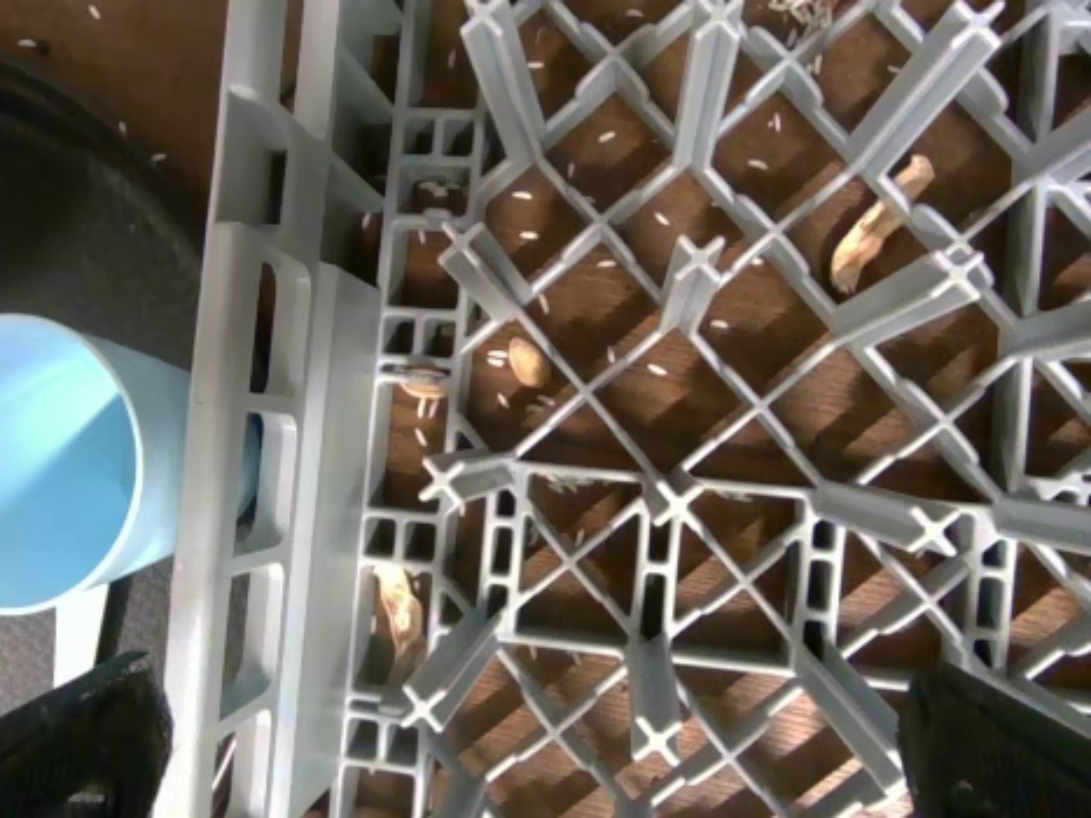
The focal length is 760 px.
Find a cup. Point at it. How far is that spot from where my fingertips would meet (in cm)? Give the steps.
Where the fingertips would meet: pixel (522, 698), depth ≈ 9.5 cm
Cup: pixel (33, 419), depth ≈ 23.3 cm
Forward = object depth - fingertip depth = 23.3 - 9.5 = 13.8 cm
Right of the fingertips ≈ -15.2 cm
Down from the fingertips ≈ -3.5 cm
Straight-line distance = √(forward² + right² + down²) = √(13.8² + (-15.2)² + (-3.5)²) = 20.8 cm
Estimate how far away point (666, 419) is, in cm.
25.4
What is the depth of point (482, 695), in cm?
26.2
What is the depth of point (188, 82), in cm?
28.4
